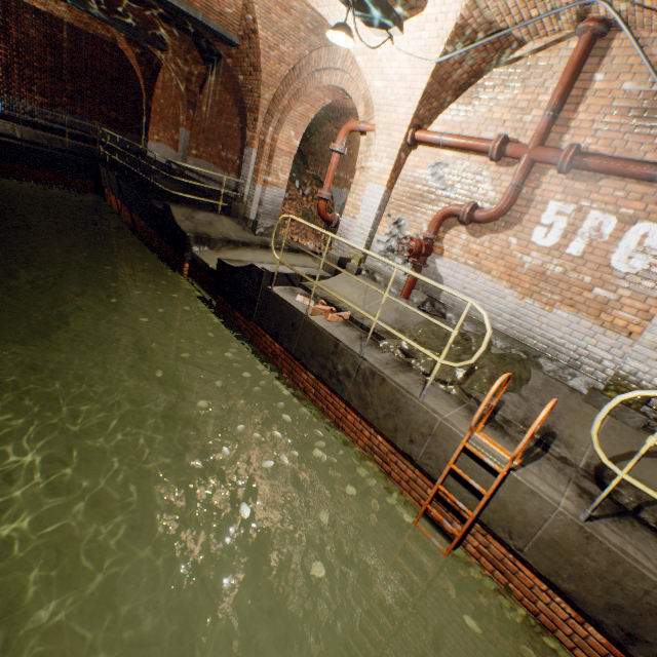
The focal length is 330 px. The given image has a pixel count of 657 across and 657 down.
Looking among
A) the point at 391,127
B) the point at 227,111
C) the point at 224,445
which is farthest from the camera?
the point at 227,111

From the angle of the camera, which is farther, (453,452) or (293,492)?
(293,492)

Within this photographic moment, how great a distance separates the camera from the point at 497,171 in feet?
17.1

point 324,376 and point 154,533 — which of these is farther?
point 154,533

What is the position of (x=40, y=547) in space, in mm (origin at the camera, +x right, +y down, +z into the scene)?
(-5074, 3862, 5789)

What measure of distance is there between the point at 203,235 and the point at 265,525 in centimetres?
670

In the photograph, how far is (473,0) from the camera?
13.5 feet

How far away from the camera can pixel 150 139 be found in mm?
15461

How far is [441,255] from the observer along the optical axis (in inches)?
234

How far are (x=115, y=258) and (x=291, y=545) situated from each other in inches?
479

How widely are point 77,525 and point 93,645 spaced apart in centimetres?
210

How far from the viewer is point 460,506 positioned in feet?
11.3

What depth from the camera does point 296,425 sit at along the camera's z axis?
5598 millimetres

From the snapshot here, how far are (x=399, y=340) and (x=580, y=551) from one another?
9.93ft

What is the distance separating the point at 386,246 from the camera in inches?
266

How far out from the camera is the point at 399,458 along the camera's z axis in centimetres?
417

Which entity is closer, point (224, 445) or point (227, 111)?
point (224, 445)

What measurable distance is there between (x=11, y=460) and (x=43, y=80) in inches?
563

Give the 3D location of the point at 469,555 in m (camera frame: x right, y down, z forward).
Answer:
(1.55, 2.50, 3.62)

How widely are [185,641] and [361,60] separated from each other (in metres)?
10.1

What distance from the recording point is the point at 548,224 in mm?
4793

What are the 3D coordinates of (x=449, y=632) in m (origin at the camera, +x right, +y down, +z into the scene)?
(1.41, 3.57, 3.85)

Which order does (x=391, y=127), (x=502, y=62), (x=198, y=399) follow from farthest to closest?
(x=198, y=399) → (x=391, y=127) → (x=502, y=62)
